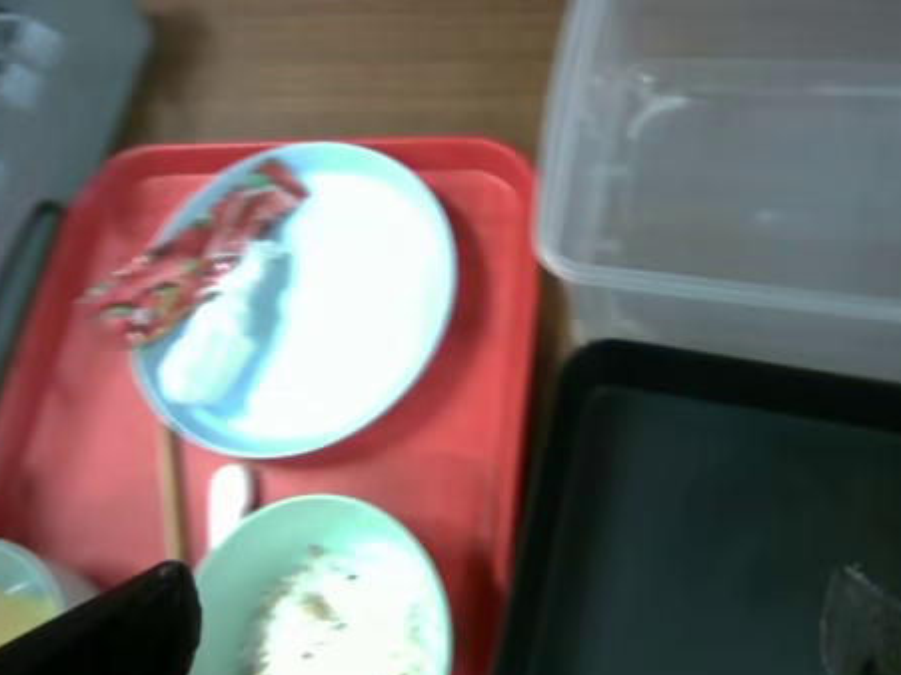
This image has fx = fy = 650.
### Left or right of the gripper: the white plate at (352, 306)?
left

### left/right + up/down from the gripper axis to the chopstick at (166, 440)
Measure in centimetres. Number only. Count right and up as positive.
[-18.8, -11.5]

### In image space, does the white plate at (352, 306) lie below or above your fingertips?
Above

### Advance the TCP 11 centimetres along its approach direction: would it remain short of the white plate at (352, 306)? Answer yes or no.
Yes

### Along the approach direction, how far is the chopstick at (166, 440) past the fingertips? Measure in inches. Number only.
9.0

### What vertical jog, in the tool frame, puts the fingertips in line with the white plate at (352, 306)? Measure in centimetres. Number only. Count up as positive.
-5.2

